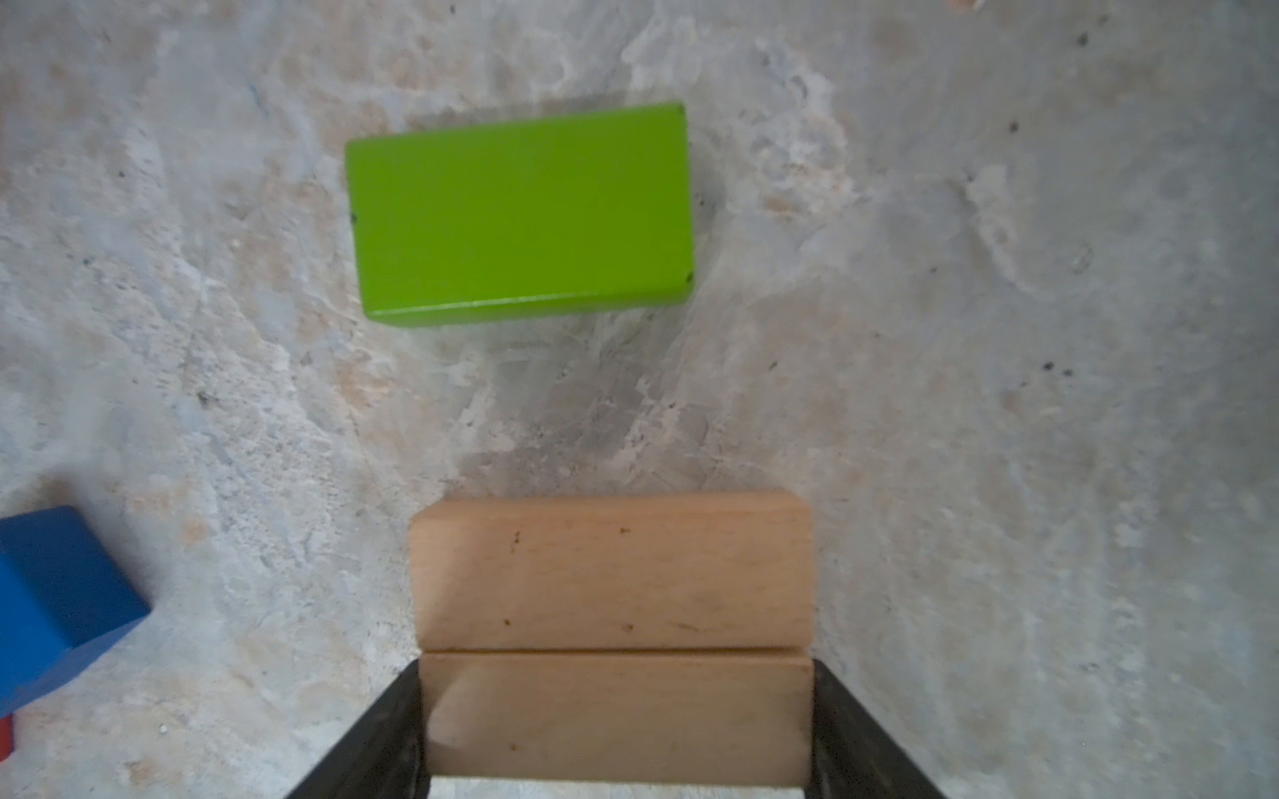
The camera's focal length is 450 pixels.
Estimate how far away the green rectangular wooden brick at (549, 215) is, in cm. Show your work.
True size ≈ 5.9 cm
Edge pixels: (354, 236), (689, 201)
Size in pixels = sqrt((689 - 354)^2 + (236 - 201)^2) = 337 px
Distance from the camera = focal length * true size / size in pixels = 450 * 5.9 / 337 = 7.9 cm
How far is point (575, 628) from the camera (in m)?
0.084
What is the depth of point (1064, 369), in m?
0.089
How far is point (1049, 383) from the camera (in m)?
0.090
